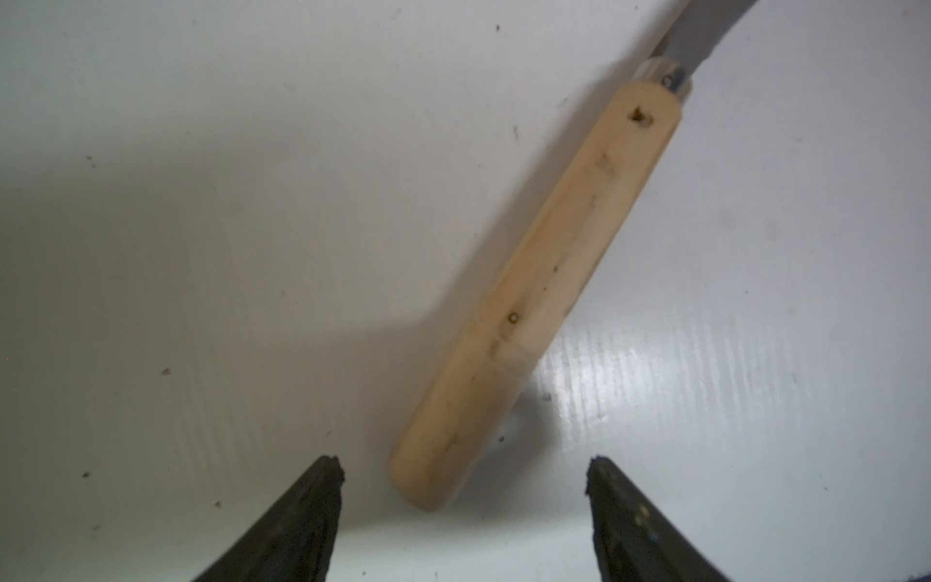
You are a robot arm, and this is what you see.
Left/right offset of the pale wooden handle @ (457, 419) with respect to the end effector?

left by 0.2 cm

How should the TCP move vertically in its camera image, up or down, to point straight at the pale wooden handle?

up

distance camera the pale wooden handle

approximately 9.2 cm

